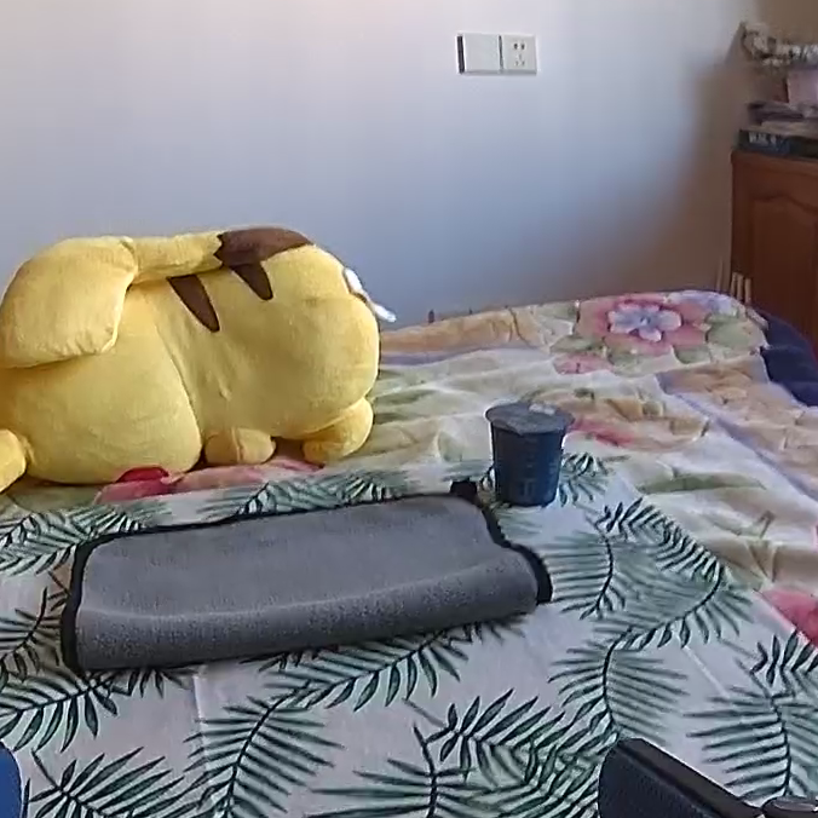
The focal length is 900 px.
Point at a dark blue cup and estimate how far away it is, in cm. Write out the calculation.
Position in the image: (528, 455)
Edges: (526, 404), (526, 506)
Size in pixels = 506 - 404 = 102 px
Real size ≈ 7.9 cm
Distance = focal length * real size / size in pixels = 900 * 7.9 / 102 = 69.7 cm
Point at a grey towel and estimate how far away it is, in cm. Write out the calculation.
Position in the image: (293, 581)
Edges: (67, 610), (529, 552)
Size in pixels = sqrt((529 - 67)^2 + (610 - 552)^2) = 466 px
Real size ≈ 28.7 cm
Distance = focal length * real size / size in pixels = 900 * 28.7 / 466 = 55.4 cm
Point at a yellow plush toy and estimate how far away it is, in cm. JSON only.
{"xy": [177, 361], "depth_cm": 80.9}
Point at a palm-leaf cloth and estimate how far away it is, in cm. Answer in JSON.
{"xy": [307, 816], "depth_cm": 40.2}
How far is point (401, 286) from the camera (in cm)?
186.1
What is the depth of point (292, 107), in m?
1.665
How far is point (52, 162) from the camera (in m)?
1.641
